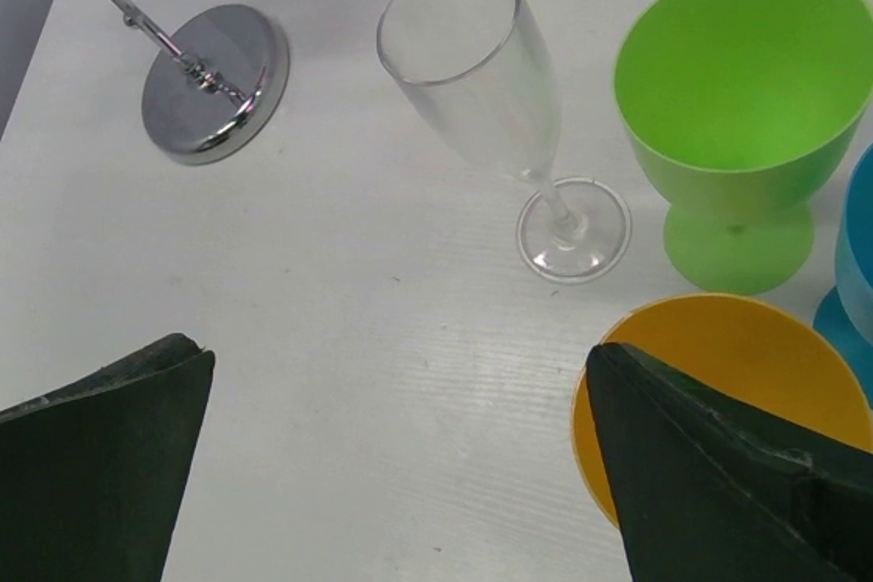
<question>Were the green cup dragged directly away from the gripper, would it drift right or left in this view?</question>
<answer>right</answer>
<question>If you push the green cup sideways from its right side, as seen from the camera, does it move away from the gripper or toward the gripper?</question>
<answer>toward the gripper</answer>
